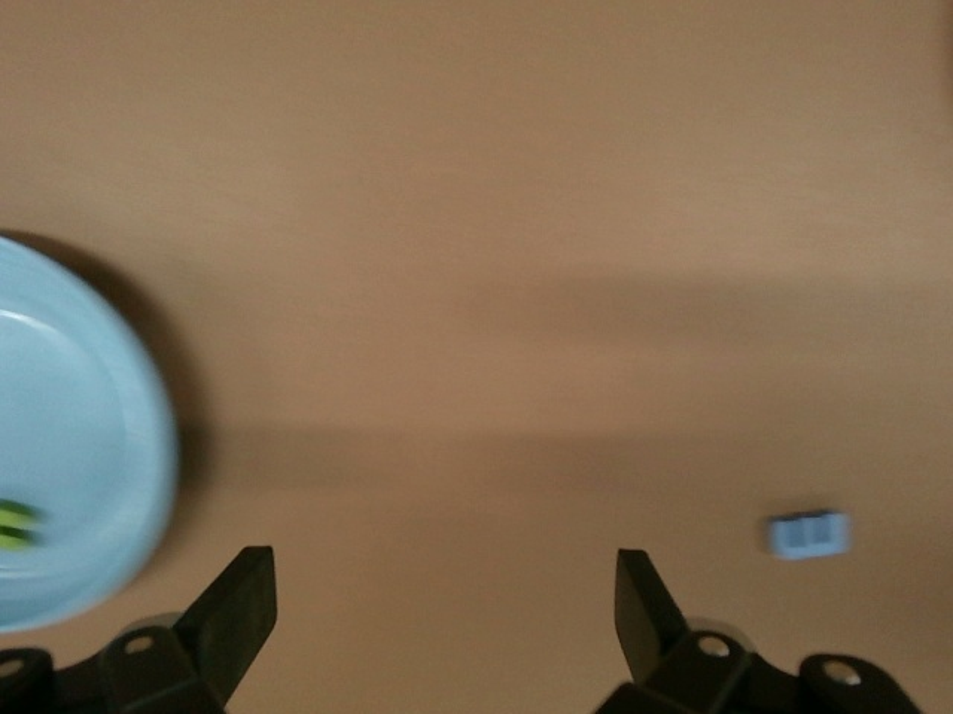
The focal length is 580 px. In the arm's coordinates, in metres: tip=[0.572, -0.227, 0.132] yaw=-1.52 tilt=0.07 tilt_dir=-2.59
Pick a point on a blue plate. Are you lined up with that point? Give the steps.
Blue plate: at (87, 427)
Spot straight below the gripper: (452, 443)
Offset right in the picture ≈ -0.183 m
Offset up in the picture ≈ 0.014 m
Picture right, in the arm's axes = (cos(yaw), sin(yaw)) = (cos(-1.52), sin(-1.52)) = (0.051, -0.999)
Picture up, in the arm's axes = (-sin(yaw), cos(yaw)) = (0.999, 0.051)
Move = offset right × picture right + offset up × picture up = -0.183 × (0.051, -0.999) + 0.014 × (0.999, 0.051) = (0.005, 0.184) m
Target = tip + move = (0.572, -0.227) + (0.005, 0.184) = (0.577, -0.043) m
Distance to move = √(0.005² + 0.184²) = 0.184 m
Lined up (within 0.02 m)? 0.184 ≥ 0.02, so no
